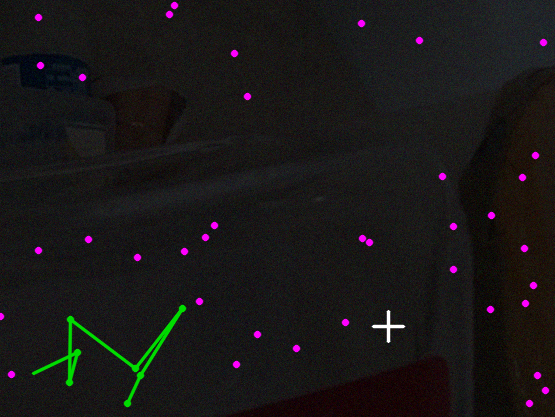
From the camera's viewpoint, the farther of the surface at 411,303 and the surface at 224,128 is the surface at 224,128.
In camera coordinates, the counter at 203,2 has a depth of 49.9 cm.
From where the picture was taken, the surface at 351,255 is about 6.4 cm away.
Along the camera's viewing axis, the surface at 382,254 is 6.6 cm out.
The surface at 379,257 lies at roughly 6.6 cm from the camera.
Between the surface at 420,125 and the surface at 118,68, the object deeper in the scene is the surface at 118,68.
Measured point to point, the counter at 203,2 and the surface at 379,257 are 47.0 cm apart.
